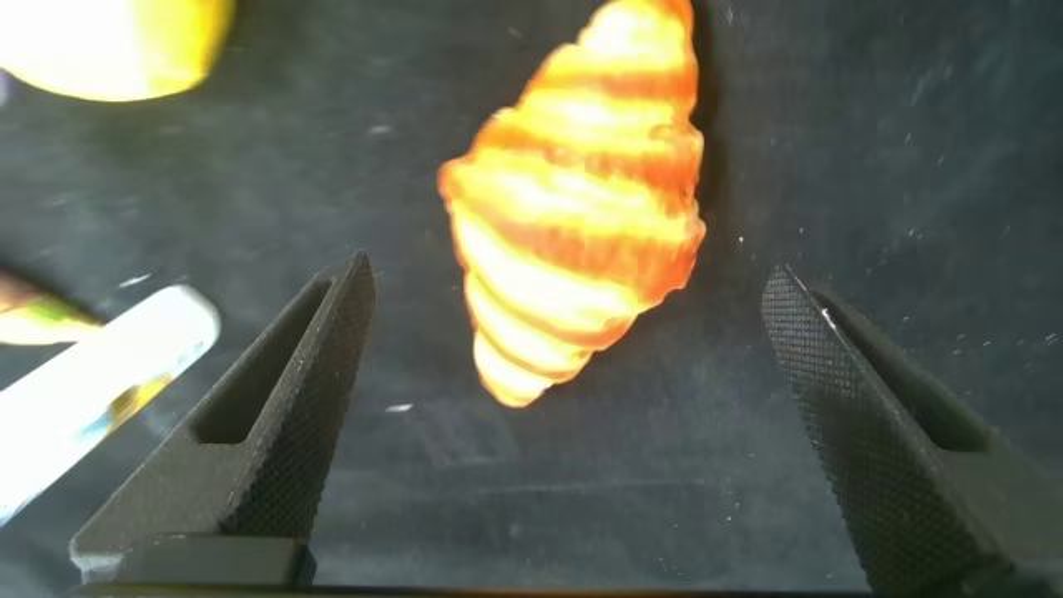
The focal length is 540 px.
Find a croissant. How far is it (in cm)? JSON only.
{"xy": [572, 190], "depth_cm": 14.8}
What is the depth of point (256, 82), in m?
0.193
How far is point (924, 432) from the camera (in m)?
0.078
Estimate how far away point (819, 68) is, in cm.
15.6
